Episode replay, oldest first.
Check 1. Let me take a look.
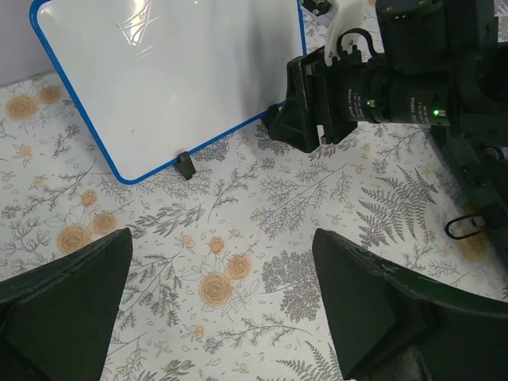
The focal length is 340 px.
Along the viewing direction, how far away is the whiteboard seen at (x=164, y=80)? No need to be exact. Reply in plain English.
About 39 cm from the camera.
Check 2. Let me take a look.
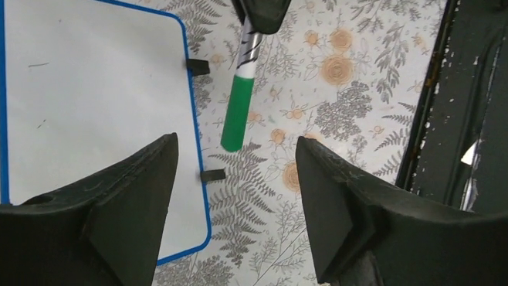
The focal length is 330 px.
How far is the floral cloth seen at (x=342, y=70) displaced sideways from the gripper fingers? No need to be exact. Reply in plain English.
Looks like 14 cm to the right.
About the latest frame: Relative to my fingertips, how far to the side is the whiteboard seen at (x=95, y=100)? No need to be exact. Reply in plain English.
15 cm to the left or so.
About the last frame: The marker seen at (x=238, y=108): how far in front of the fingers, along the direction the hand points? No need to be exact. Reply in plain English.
3 cm along the approach axis.
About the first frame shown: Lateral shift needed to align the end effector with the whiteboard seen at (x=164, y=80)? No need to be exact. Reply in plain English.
7 cm to the left to line up with the whiteboard seen at (x=164, y=80).
